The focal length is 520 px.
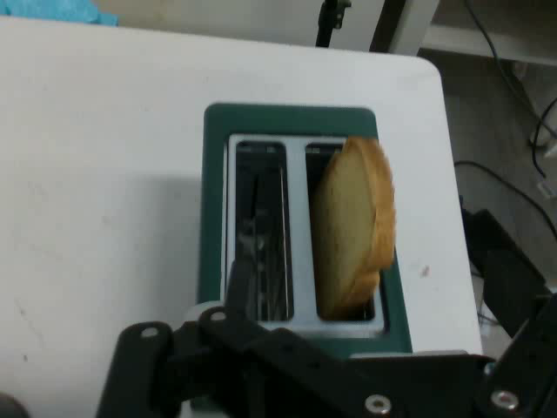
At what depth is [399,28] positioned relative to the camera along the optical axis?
3.895 ft

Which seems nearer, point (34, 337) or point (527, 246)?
point (34, 337)

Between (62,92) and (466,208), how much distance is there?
3.465 ft

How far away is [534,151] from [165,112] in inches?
46.76

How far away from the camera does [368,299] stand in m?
0.33

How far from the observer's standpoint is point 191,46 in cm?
63.7

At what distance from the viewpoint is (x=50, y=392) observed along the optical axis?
44.0cm

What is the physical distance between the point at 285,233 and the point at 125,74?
1.157 ft

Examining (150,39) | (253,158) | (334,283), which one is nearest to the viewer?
(334,283)

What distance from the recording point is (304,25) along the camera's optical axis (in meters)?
0.97

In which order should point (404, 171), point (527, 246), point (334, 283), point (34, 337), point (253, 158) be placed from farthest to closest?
point (527, 246) → point (404, 171) → point (34, 337) → point (253, 158) → point (334, 283)

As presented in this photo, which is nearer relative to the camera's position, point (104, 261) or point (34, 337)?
point (34, 337)

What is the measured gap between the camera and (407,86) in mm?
644

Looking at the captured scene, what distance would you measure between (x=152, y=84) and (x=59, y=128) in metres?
0.11

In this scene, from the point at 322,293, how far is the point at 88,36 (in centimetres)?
44.7

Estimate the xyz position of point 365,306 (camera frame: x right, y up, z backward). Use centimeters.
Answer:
(5.5, -6.3, -33.5)

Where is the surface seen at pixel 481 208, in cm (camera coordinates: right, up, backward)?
(51.9, -0.1, -135.7)

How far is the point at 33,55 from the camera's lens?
605 mm

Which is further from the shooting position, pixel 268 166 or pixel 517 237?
pixel 517 237

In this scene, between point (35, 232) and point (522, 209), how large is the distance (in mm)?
1215

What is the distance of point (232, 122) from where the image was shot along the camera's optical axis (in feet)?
1.27

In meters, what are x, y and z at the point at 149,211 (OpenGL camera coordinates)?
(-0.130, -0.003, -0.528)

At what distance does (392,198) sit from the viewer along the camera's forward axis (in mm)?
302
